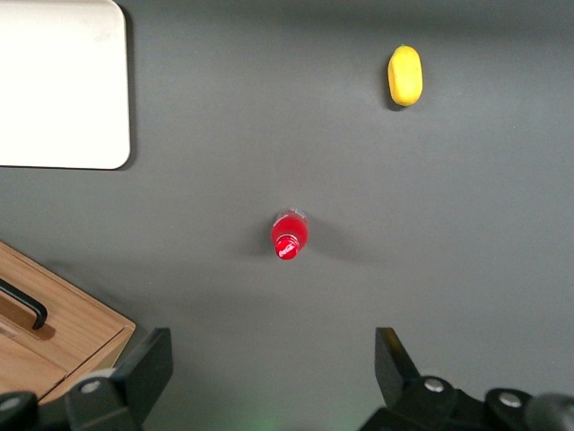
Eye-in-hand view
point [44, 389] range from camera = 44.5cm.
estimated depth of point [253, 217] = 59.5cm.
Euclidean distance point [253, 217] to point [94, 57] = 36.7cm.
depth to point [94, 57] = 55.8cm.
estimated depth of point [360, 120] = 56.9cm.
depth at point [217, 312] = 62.2cm.
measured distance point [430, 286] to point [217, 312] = 38.4cm.
